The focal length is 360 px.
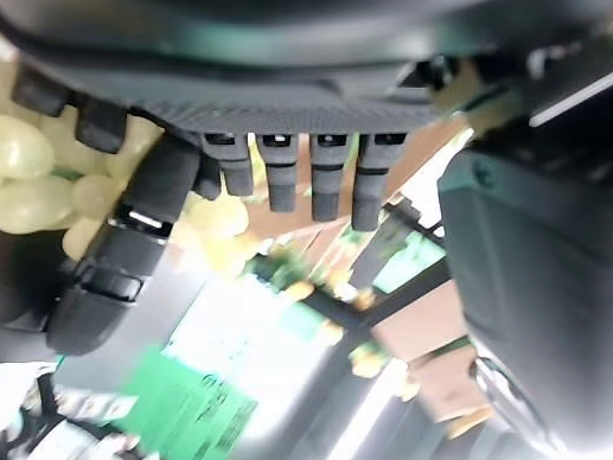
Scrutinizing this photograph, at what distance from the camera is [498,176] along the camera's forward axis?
0.195 ft

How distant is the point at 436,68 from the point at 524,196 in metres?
0.024

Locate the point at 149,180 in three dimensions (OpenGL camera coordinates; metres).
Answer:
(-0.060, 0.019, -0.139)

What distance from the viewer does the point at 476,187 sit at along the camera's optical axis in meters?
0.065

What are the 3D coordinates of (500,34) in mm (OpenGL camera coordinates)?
(25, 25, -48)

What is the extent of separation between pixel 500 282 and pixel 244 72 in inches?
2.29

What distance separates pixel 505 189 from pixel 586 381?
3.6cm

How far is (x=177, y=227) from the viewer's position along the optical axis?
0.180 metres

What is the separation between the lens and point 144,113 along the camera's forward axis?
146 mm

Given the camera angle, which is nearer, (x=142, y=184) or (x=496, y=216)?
(x=496, y=216)

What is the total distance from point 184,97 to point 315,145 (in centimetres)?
6.5

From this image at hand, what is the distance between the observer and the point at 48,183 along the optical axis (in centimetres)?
14.3

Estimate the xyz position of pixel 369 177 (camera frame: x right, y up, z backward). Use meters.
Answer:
(0.025, 0.021, -0.145)

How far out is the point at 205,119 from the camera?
7.7 centimetres

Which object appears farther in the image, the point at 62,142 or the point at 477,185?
the point at 62,142

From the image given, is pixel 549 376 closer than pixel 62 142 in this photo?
Yes

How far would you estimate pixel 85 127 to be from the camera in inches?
5.21

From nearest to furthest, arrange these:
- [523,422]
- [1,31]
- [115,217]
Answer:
1. [1,31]
2. [523,422]
3. [115,217]

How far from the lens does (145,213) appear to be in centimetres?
13.8

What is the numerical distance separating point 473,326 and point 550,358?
0.019 meters

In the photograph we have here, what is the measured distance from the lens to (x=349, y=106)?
0.225ft

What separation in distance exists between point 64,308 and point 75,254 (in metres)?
0.031

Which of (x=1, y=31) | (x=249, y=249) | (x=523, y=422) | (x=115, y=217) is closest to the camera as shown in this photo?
(x=1, y=31)
